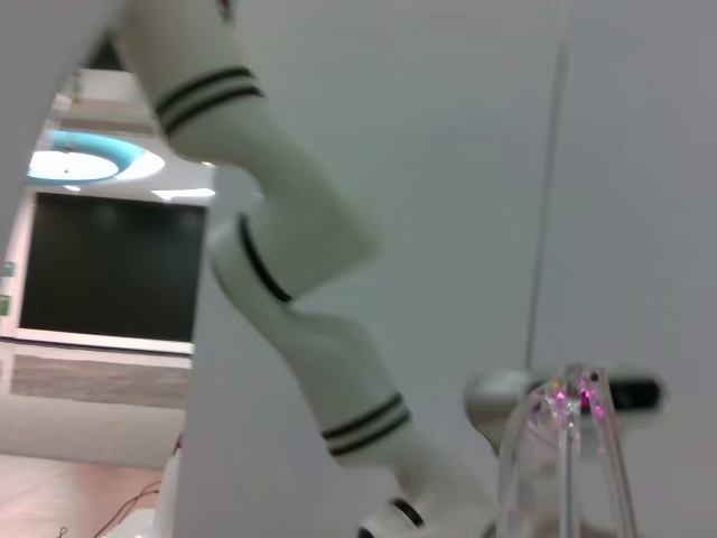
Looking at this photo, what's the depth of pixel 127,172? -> 4.81 metres
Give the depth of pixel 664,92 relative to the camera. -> 0.75 metres
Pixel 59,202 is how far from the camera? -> 5.23 metres
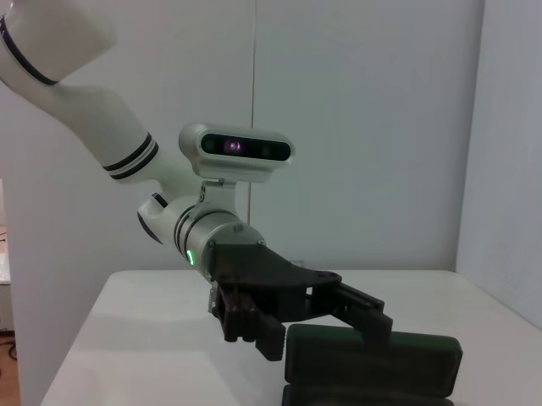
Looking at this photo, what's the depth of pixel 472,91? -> 0.85 metres
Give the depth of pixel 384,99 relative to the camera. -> 0.84 metres
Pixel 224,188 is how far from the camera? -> 0.45 metres
